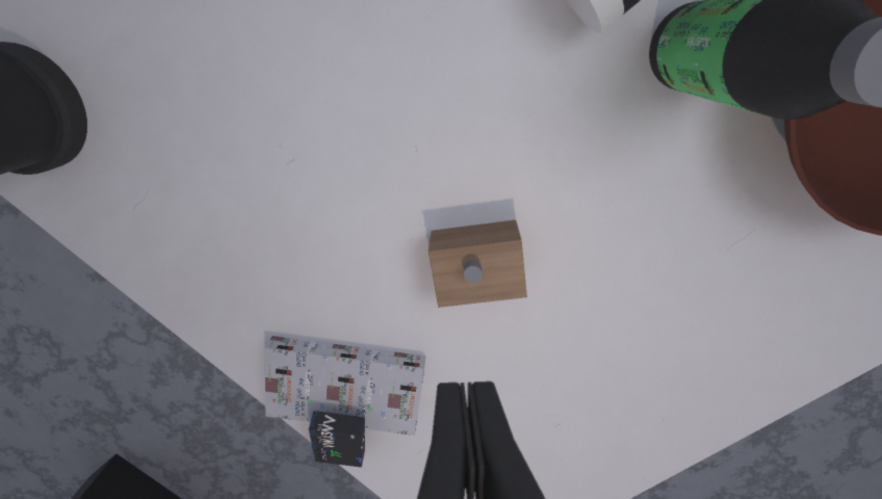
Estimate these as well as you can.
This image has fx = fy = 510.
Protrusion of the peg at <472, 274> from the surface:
1.1 cm
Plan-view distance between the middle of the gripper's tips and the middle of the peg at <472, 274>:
5.5 cm
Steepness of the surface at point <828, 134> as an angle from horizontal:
12 deg
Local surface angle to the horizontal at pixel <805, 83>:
67 deg
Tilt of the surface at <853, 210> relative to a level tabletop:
65 deg
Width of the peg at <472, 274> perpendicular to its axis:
1.3 cm
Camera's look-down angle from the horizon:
66 deg
